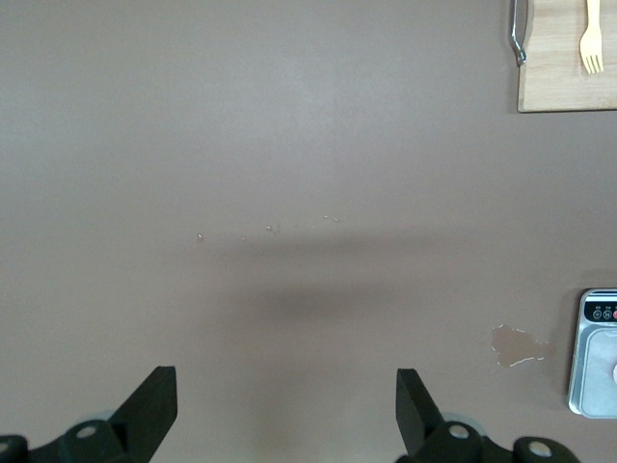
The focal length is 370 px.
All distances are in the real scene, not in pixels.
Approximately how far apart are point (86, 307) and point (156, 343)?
0.403 ft

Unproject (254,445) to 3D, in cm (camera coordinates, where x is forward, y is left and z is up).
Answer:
(62.4, 9.7, -35.2)

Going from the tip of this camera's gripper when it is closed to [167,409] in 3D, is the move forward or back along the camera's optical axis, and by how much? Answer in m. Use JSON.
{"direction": "back", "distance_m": 0.020}

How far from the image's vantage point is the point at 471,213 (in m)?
0.540

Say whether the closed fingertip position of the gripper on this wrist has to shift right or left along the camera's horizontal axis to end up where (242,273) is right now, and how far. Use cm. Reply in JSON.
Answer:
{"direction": "left", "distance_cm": 9.4}

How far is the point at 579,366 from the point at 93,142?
2.577 ft

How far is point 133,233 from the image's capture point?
1.821ft

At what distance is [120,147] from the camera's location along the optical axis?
0.529m

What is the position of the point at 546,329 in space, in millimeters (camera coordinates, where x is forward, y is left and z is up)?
(573, -363, -145)

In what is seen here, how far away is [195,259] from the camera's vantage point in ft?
1.842

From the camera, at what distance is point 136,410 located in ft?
0.386

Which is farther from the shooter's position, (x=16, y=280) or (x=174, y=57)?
(x=16, y=280)

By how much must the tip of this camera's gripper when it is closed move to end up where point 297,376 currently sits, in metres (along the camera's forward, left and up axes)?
(0.433, 0.012, -0.164)

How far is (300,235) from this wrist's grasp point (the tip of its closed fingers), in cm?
39.2

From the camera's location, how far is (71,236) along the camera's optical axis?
55.8 centimetres

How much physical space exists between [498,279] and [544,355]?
150 mm

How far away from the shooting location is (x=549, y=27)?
19.06 inches

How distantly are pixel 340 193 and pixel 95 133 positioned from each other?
358 mm

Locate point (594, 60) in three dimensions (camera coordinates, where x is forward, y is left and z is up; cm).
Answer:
(48.8, -37.2, 23.0)

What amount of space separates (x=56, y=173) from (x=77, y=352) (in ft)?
0.935

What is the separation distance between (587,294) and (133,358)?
700 mm

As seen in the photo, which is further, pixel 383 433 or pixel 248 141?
pixel 383 433

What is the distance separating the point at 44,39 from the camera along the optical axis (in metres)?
0.502

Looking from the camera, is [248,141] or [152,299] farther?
[152,299]

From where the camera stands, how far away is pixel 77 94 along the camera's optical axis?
0.516m
